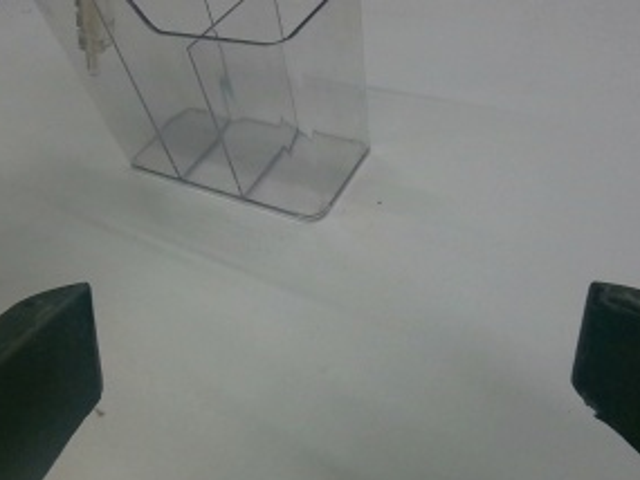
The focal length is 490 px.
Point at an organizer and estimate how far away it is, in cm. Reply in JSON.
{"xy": [225, 79], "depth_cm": 18.0}
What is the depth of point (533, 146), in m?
0.226
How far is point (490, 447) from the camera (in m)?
0.151
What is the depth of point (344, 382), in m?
0.174
